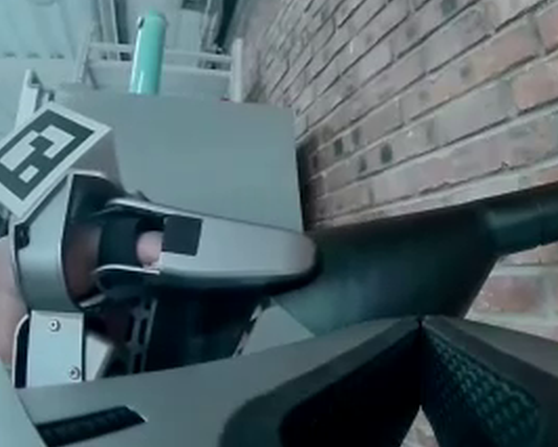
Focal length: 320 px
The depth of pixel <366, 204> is 57.8 centimeters.
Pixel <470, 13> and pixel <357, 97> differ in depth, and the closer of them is pixel <470, 13>.
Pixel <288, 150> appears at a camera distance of 69.8 centimeters.
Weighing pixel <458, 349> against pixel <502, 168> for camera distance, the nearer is pixel <458, 349>.
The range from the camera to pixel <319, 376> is 7.9 centimeters.
